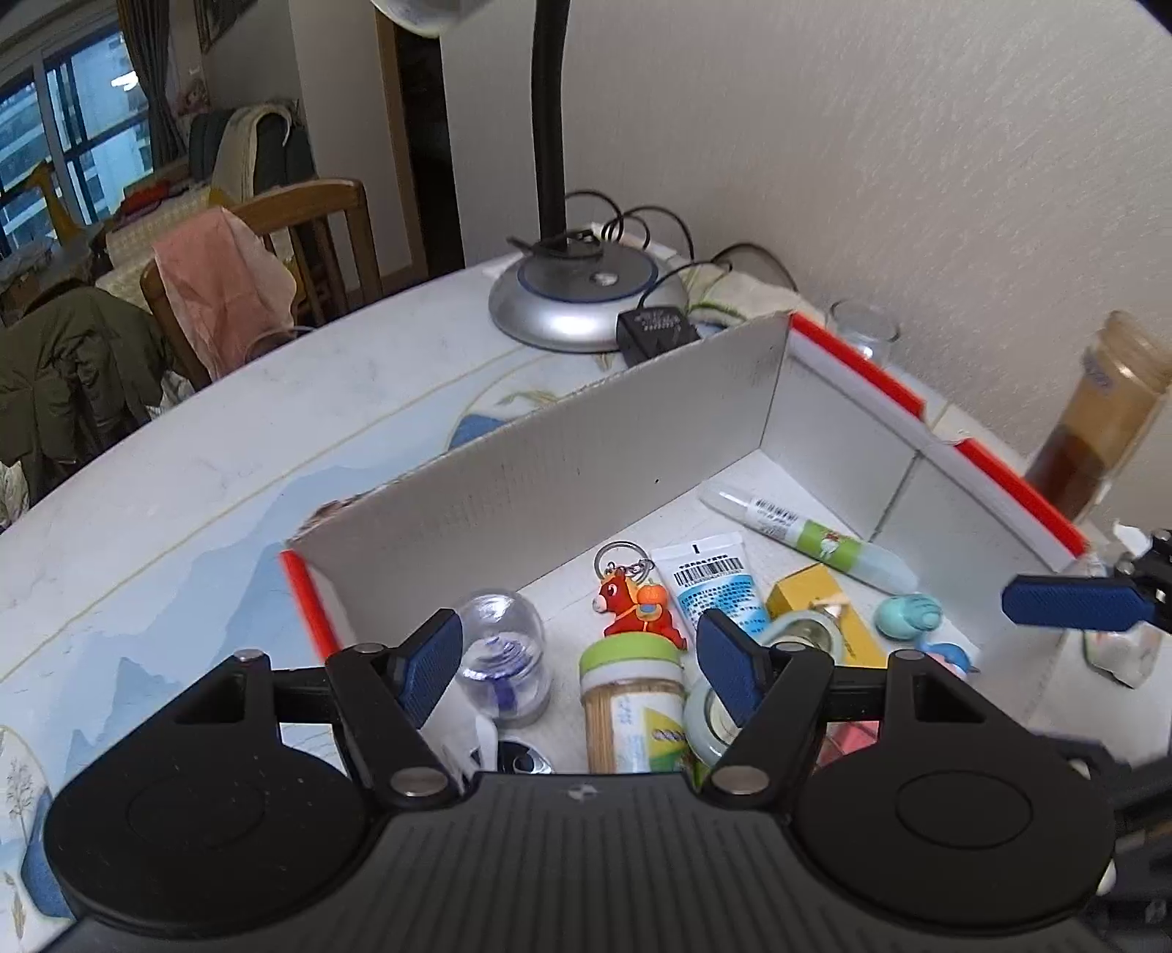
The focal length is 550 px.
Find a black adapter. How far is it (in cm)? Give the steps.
Pixel: (656, 330)
Edge pixels: (617, 344), (687, 315)
Apparent size = √((687 - 617)² + (344 - 315)²) = 76 px
Real size ≈ 5.8 cm
Distance from the camera = focal length · real size / apparent size = 550 · 5.8 / 76 = 42.0 cm
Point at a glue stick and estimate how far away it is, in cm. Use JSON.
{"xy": [814, 539], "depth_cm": 28.7}
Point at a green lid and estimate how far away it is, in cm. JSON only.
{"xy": [630, 650], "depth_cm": 22.1}
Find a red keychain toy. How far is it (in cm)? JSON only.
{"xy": [634, 605], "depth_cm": 27.2}
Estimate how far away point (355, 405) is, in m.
0.40
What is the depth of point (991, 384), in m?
0.41
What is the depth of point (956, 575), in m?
0.25
